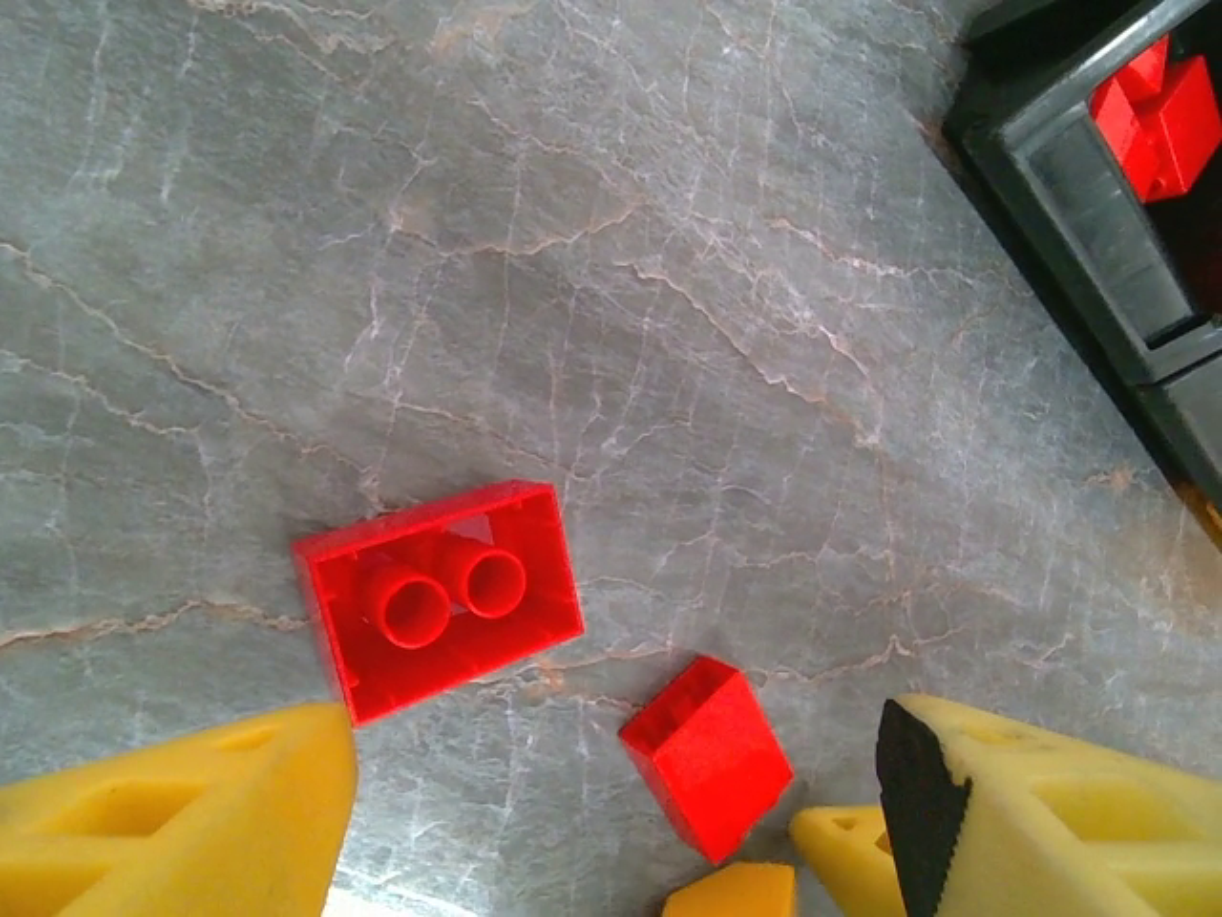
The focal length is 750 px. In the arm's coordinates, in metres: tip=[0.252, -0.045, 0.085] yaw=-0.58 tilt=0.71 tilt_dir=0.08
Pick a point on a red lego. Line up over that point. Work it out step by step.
Red lego: pixel (701, 744)
Spot straight below the gripper: (451, 640)
Offset right in the picture ≈ 0.065 m
Offset up in the picture ≈ -0.037 m
Picture right, in the arm's axes = (cos(yaw), sin(yaw)) = (cos(-0.58), sin(-0.58)) = (0.836, -0.548)
Picture up, in the arm's axes = (-sin(yaw), cos(yaw)) = (0.548, 0.836)
Move = offset right × picture right + offset up × picture up = 0.065 × (0.836, -0.548) + (-0.037) × (0.548, 0.836) = (0.034, -0.067) m
New position = tip + move = (0.252, -0.045) + (0.034, -0.067) = (0.286, -0.112) m
Distance to move = √(0.034² + (-0.067)²) = 0.075 m
Already lined up (within 0.02 m)? 0.075 ≥ 0.02, so no
